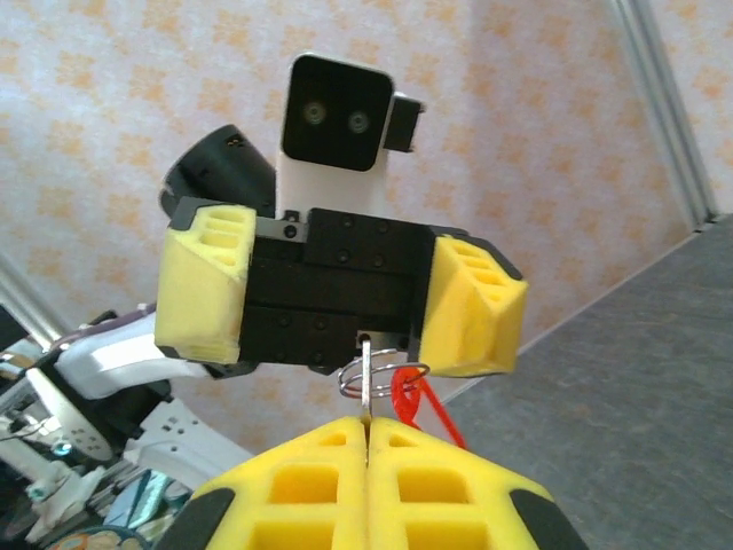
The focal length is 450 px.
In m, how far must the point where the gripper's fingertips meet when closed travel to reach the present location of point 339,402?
0.745

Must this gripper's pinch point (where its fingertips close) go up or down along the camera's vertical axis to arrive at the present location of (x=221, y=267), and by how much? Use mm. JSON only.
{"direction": "up", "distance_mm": 36}

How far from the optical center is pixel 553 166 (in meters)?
0.757

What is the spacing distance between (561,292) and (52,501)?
130.4cm

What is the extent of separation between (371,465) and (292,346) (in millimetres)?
123

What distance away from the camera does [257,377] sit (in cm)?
77.2

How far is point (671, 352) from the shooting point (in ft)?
1.880

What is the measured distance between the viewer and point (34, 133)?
626mm

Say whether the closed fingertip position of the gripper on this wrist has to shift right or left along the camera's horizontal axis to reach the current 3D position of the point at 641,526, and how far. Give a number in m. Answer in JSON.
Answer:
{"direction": "right", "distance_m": 0.260}

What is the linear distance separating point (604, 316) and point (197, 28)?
29.22 inches

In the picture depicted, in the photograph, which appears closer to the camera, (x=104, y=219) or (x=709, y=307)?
(x=709, y=307)

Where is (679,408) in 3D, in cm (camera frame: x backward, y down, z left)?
(-50.4, 15.6, -35.1)

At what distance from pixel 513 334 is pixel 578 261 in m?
0.749

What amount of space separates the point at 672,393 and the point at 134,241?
761mm

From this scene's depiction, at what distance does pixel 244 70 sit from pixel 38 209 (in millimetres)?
365

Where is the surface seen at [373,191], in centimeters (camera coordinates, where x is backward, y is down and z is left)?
(-19.8, -3.5, -0.1)

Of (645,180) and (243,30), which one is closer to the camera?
(243,30)

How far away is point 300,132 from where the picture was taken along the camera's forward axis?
179 mm

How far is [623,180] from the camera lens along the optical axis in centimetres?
78.3

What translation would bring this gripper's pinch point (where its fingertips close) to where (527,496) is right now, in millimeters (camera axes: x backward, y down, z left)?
(31, -3, -22)

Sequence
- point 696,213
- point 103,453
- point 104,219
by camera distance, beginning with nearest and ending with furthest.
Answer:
point 103,453, point 104,219, point 696,213

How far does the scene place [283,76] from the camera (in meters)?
0.657

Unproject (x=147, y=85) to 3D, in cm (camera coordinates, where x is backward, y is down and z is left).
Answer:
(-63.3, -26.5, 31.9)

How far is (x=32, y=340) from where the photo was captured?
801 mm

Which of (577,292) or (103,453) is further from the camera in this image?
(577,292)

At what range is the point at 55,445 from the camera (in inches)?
44.20

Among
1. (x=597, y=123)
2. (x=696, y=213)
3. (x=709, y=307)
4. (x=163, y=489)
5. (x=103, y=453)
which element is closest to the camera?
(x=103, y=453)
